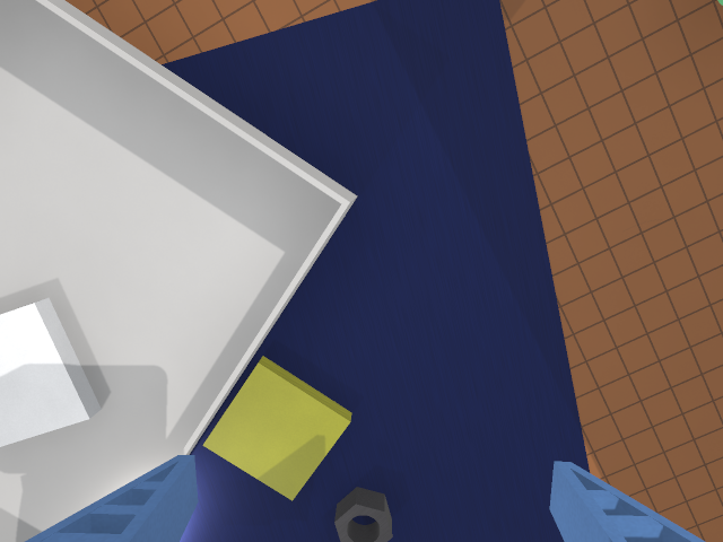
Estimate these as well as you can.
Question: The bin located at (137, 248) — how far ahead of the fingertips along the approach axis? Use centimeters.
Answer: 12.4 cm

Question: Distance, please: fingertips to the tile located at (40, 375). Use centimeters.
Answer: 19.7 cm

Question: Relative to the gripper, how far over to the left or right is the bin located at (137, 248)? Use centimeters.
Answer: left 11.1 cm

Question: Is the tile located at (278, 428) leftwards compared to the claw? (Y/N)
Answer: Y

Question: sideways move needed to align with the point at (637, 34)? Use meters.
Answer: right 0.110 m

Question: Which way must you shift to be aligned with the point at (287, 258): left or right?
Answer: left

